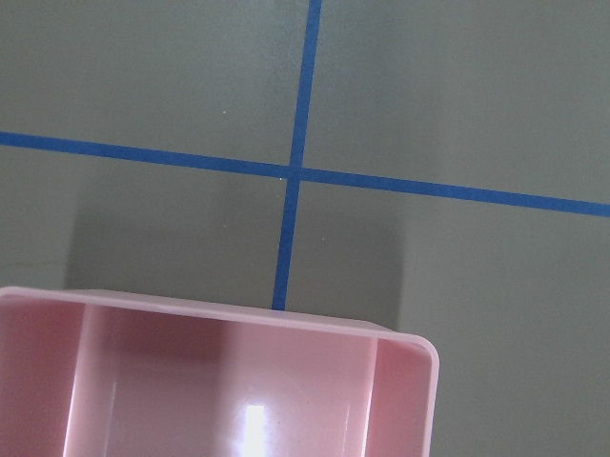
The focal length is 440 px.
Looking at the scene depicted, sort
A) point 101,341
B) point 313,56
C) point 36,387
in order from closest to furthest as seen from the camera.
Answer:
point 36,387 → point 101,341 → point 313,56

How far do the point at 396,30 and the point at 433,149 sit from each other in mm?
100

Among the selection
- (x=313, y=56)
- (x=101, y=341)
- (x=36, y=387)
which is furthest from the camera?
(x=313, y=56)

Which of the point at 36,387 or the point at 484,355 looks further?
the point at 484,355

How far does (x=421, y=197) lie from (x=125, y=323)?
247 millimetres

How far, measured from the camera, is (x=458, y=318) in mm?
344

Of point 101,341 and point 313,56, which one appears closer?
point 101,341

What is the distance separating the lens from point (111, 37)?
34.4 cm

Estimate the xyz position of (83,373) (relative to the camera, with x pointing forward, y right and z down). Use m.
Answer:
(0.327, -0.165, 0.109)

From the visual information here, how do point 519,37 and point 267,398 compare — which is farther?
point 519,37

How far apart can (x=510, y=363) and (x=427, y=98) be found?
219 mm

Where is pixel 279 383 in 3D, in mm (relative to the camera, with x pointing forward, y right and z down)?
(333, -20, 118)

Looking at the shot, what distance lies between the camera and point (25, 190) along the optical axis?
33.5cm

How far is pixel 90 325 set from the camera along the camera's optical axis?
0.33 meters

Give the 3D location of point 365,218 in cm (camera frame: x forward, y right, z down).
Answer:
(34.5, 4.6, -0.7)

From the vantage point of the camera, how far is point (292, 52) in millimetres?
349

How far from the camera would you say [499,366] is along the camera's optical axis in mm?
344

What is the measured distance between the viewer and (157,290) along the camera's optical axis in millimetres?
335

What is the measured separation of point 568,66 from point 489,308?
209mm

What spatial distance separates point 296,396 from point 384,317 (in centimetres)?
9.0

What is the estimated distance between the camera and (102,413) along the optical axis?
1.069 ft

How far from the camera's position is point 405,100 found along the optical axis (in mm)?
351

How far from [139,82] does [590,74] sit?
1.189 feet
